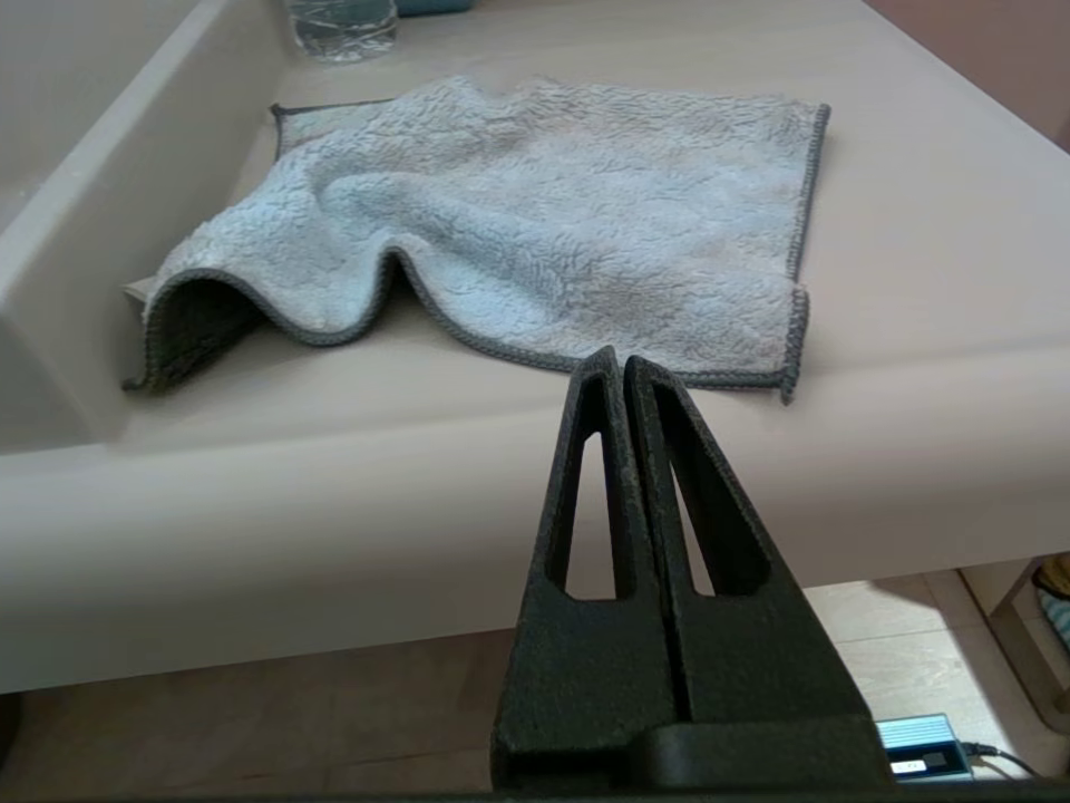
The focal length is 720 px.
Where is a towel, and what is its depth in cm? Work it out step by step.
Pixel: (560, 258)
Opposite edges: (193, 233), (802, 241)
Apparent size = sqrt((802 - 193)^2 + (241 - 233)^2) = 609 px
True size: about 21.5 cm
Distance = focal length * true size / apparent size = 720 * 21.5 / 609 = 25.4 cm
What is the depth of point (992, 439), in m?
0.21
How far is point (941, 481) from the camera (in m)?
0.21
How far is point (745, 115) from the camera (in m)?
0.33
